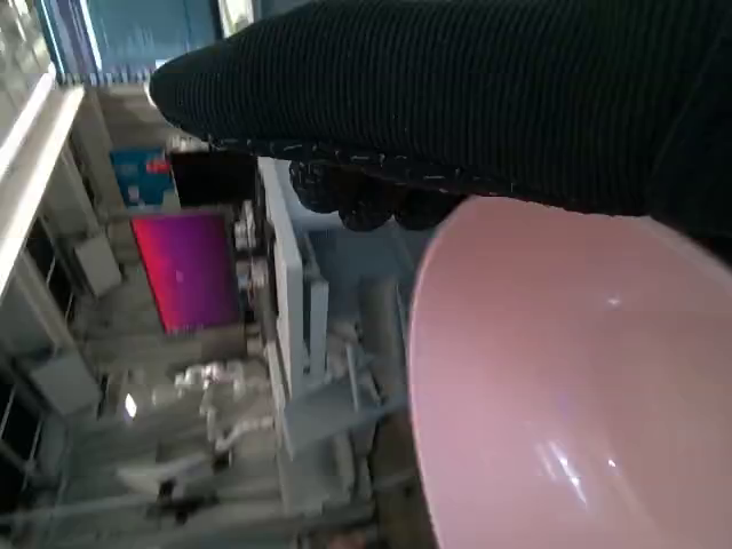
I'd like the distance from the camera to point (x=625, y=358). In centimeters, please. Answer in JSON. -> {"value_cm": 17.9}
Would point (x=468, y=294) be more than 30 centimetres from the camera in this shot? Answer in JSON. -> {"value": false}
Camera-to-point (x=524, y=351) range, in centimeters? Answer in JSON. -> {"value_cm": 20.5}
